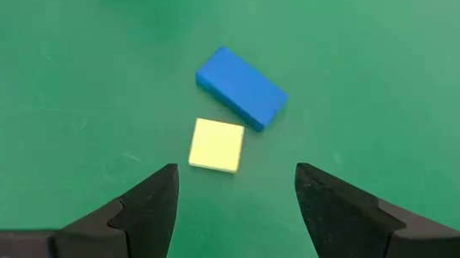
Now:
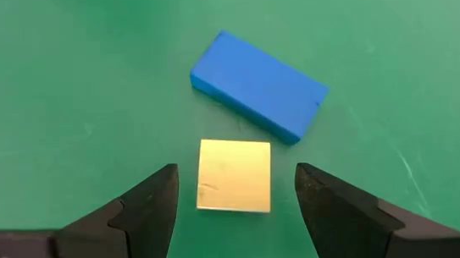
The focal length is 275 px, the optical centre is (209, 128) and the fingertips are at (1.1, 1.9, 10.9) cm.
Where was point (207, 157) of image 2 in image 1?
[199, 129]
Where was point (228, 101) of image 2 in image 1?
[219, 95]
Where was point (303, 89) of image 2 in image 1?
[271, 94]
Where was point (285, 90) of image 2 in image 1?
[259, 93]
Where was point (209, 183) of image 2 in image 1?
[199, 149]
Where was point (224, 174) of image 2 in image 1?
[210, 144]
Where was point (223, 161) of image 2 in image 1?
[211, 136]
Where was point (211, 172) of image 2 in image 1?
[201, 141]
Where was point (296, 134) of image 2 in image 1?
[262, 124]
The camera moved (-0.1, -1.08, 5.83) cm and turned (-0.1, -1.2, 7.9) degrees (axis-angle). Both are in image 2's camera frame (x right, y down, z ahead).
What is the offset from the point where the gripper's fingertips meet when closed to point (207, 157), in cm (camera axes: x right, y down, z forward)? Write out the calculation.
Match in image 1: (199, 129)
Lens distortion: small
Without the rotation = (199, 129) rotated by (0.1, 1.2, -7.9) degrees = (205, 129)
Parallax in y = 129 - 157 = -28 px
Pixels from centre = 129 - 128 = 1 px
Depth = (focal length · move down - pixels from centre · move ahead) / parallax = (275 · (-1.08) - 1 · 5.83) / (-28) = (-297 - 5.83) / (-28) = -302.83 / (-28) = 10.8 cm
Right of the camera = (x - centre x) · depth / focal length = (207 - 209) · 10.8 / 275 = -0.1 cm
Down from the camera = (y - centre y) · depth / focal length = (157 - 128) · 10.8 / 275 = 1.1 cm
From the fingertips = (right, down, depth) - fingertips = (-0.1, 1.1, 10.8) - (1.1, 1.9, 10.9) = (-1.2, -0.8, -0.1) cm
Would closing now pinch that exact spot? yes
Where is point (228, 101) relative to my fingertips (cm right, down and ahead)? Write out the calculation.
Match in image 1: (219, 95)
Lens distortion: small
Without the rotation = (219, 95) rotated by (0.1, 1.2, -7.9) degrees = (220, 93)
Parallax in x = 220 - 228 = -8 px, too small to triangulate
Depth ≈ 13.2 cm
Right of the camera = (x - centre x) · depth / focal length = (228 - 209) · 13.2 / 275 = 0.9 cm
Down from the camera = (y - centre y) · depth / focal length = (101 - 128) · 13.2 / 275 = -1.3 cm
From the fingertips = (right, down, depth) - fingertips = (0.9, -1.3, 13.2) - (1.1, 1.9, 10.9) = (-0.2, -3.2, 2.3) cm
Would closing now pinch that exact spot? no
